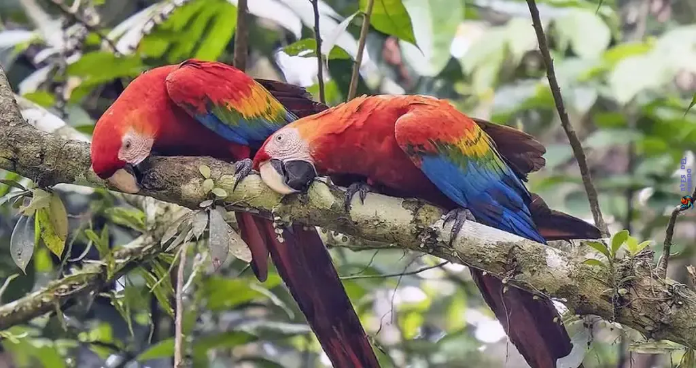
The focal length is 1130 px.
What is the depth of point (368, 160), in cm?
134.0
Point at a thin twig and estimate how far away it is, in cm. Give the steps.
Position in the image: (395, 275)
Edges: (341, 279), (448, 262)
Apparent size = sqrt((448 - 341)^2 + (279 - 262)^2) = 108 px
True size: about 13.5 cm
Distance = focal length * true size / apparent size = 1130 * 13.5 / 108 = 141.2 cm
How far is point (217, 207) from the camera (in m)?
1.231
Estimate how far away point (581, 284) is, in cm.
118.5
